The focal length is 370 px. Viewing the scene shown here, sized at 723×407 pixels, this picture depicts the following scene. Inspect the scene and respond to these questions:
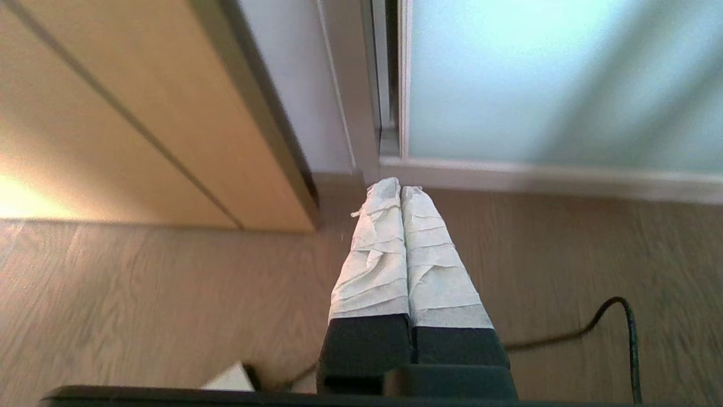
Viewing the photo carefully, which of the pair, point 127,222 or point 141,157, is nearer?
point 141,157

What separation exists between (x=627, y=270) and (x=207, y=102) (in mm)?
764

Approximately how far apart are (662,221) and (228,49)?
2.749 ft

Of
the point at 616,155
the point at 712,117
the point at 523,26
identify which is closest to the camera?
the point at 523,26

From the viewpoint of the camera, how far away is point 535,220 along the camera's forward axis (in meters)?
0.735

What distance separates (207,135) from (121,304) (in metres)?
0.479

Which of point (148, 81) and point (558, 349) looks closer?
point (148, 81)

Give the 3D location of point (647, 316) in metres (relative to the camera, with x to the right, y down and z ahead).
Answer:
(0.512, 0.192, 0.641)

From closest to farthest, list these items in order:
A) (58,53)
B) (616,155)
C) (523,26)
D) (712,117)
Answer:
(58,53) → (523,26) → (712,117) → (616,155)

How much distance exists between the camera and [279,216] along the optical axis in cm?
68.7

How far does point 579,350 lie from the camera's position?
0.624 m

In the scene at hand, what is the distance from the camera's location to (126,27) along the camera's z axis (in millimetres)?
316

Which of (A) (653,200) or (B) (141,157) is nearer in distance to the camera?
(B) (141,157)

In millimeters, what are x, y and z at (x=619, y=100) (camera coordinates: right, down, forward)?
(393, -162, 544)

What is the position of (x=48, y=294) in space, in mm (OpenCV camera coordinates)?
(-635, 177, 740)

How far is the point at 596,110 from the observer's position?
566 millimetres

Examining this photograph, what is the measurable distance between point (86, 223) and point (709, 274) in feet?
4.150

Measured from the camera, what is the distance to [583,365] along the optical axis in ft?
2.014

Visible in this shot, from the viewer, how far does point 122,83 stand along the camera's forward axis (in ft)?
1.251

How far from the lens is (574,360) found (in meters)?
0.618

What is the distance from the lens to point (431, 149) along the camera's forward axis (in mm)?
708

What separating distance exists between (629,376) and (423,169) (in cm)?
50.6

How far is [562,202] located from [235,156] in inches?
25.31
